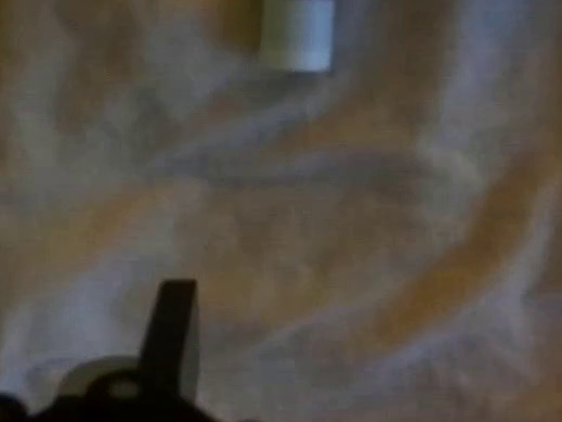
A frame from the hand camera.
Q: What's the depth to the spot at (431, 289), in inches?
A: ~9.3 inches
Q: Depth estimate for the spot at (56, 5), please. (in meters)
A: ~0.214 meters
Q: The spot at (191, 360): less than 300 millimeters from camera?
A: yes
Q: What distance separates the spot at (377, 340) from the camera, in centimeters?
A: ~24.3 centimeters
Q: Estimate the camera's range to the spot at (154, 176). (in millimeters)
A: ~229 millimeters
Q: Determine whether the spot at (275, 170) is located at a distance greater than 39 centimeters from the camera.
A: no
